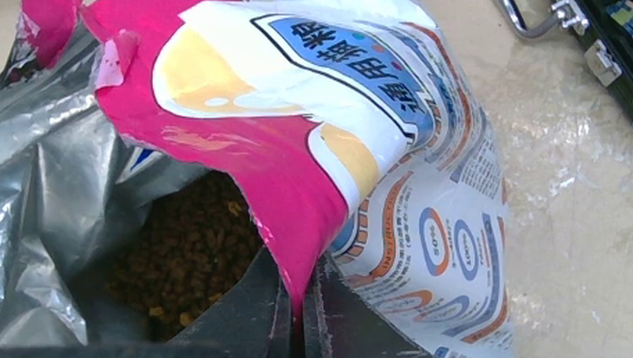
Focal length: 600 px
> Nearer to camera: point (585,285), or point (286,237)? Tell me briefly.
Between point (286,237) and point (585,285), the nearer to the camera turns out to be point (286,237).
> Nearer to camera: point (181,90), or point (264,303)? Tell me briefly.
Between point (264,303) and point (181,90), the nearer to the camera turns out to be point (264,303).
> Nearer to camera: point (243,337), or point (451,33)? Tell me briefly.
Between point (451,33) and point (243,337), the nearer to the camera turns out to be point (243,337).
> Report the depth value at point (517,110). (Unit: m) Tell me briefly.
Seen from the camera, point (517,110) lies at a depth of 0.443 meters.
